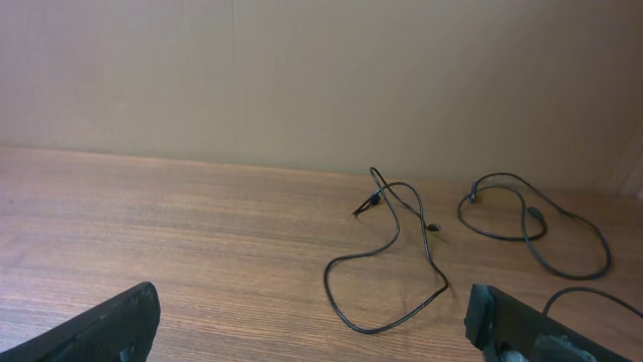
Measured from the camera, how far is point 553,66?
20.86 inches

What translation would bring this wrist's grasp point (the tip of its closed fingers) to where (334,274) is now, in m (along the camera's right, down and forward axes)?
(0.018, 0.073, 0.280)

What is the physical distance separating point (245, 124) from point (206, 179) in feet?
0.424

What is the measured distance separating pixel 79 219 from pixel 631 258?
0.745m

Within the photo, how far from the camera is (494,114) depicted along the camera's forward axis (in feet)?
1.874

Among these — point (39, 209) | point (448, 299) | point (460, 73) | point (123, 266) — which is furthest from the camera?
point (460, 73)

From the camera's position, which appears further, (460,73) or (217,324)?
(460,73)

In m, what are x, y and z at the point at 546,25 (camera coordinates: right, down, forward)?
(0.358, -0.243, 0.506)

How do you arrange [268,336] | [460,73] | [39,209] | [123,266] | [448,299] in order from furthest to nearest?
[460,73]
[39,209]
[123,266]
[448,299]
[268,336]

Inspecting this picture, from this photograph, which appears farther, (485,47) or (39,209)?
(485,47)

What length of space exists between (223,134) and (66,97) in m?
0.317

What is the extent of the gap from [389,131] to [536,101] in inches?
9.92

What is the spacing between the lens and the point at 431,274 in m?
0.381

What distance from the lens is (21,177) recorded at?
55.7cm

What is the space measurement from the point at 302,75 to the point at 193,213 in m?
0.297

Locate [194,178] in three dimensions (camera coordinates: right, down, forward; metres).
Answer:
(-0.221, -0.003, 0.581)

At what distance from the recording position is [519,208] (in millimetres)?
531

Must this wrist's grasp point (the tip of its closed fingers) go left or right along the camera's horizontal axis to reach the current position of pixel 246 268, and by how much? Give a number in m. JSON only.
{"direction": "left", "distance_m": 0.082}

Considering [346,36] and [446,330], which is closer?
[446,330]

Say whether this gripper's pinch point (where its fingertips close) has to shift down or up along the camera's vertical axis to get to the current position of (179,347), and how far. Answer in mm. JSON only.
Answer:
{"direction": "down", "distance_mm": 111}

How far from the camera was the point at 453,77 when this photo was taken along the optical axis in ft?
1.814

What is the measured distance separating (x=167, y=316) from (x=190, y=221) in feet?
0.550

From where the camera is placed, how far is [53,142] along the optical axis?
677mm

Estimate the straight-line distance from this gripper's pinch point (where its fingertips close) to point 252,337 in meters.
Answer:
0.235

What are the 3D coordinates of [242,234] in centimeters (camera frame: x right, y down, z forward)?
(-10.1, 7.3, 43.6)

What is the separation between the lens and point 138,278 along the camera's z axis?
1.165ft

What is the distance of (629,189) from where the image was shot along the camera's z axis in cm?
60.3
